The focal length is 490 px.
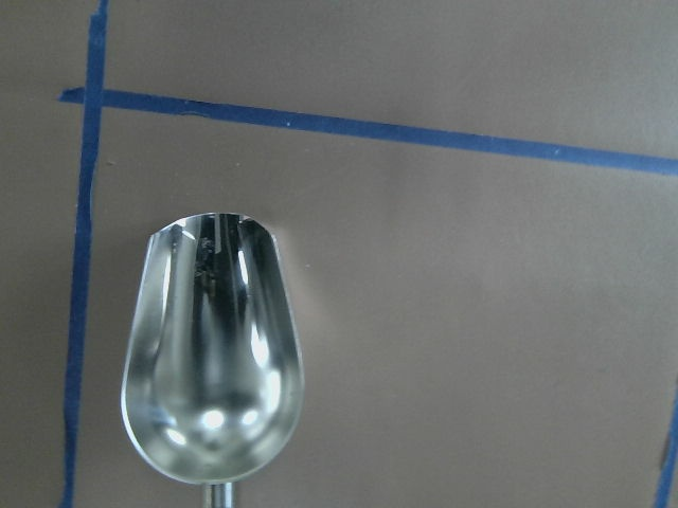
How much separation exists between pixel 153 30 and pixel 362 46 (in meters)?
0.134

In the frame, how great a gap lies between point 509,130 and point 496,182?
0.035 meters

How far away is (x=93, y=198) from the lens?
32.0 centimetres

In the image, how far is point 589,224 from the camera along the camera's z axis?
0.334 m

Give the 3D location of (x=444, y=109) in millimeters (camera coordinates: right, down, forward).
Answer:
(69, -94, 323)

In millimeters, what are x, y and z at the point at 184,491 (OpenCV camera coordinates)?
(-109, 167, 342)

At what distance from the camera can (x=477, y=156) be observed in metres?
0.327

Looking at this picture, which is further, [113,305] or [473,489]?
[473,489]

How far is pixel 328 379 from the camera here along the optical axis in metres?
0.338

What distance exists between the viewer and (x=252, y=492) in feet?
1.128

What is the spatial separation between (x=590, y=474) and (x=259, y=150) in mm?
328

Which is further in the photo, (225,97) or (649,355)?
(649,355)

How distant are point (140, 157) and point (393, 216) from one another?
17.0 cm

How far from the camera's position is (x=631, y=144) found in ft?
1.082

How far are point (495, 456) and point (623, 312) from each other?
135 millimetres

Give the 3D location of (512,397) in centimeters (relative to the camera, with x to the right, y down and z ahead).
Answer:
(12.1, 10.2, 34.4)

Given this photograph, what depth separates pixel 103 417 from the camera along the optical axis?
0.335 metres

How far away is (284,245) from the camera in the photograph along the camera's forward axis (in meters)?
0.328

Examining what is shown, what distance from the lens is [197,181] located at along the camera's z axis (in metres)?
0.322

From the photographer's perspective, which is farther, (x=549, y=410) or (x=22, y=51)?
(x=549, y=410)

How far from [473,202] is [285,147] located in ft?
0.427
